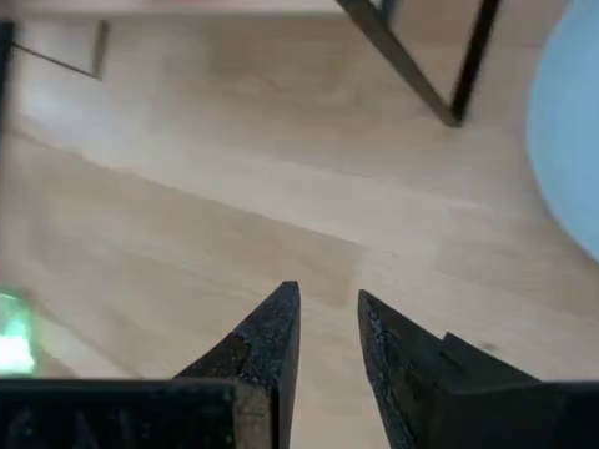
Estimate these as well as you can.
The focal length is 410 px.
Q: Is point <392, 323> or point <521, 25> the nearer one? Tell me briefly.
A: Point <392, 323>, by the look of it.
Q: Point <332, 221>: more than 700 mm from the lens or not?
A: no
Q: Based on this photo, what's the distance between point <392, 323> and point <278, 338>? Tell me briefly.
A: Close to 24 mm.
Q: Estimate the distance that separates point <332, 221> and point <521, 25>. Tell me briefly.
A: 165 mm
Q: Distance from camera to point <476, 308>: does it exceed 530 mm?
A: no
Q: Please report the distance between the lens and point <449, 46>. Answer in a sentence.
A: It's roughly 261 mm from the lens.
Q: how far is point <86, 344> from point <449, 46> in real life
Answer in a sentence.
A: That's roughly 446 mm.
